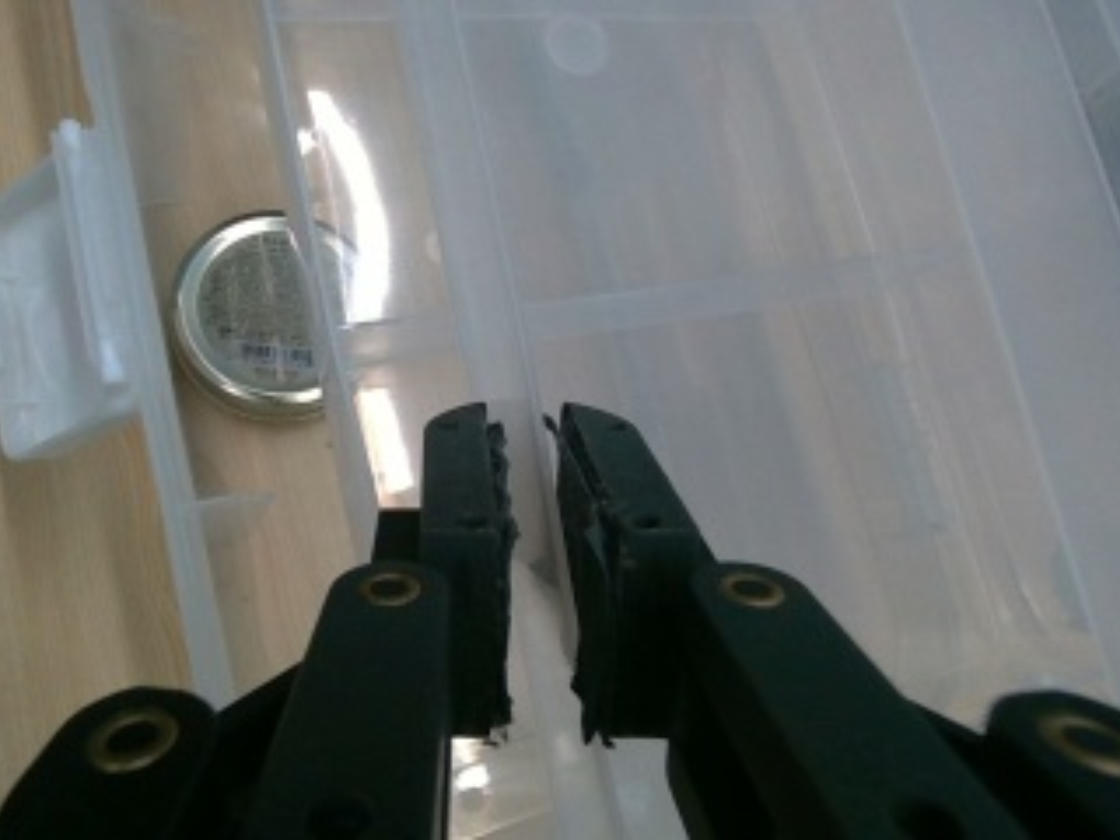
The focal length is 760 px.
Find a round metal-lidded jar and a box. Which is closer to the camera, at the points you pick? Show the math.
Round metal-lidded jar: pixel (239, 313), depth ≈ 24.3 cm
Box: pixel (782, 225), depth ≈ 20.9 cm
Compare the depths: 20.9 < 24.3
Closer to the camera: box
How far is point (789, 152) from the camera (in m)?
0.21
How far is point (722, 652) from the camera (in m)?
0.07
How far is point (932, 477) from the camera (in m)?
0.20
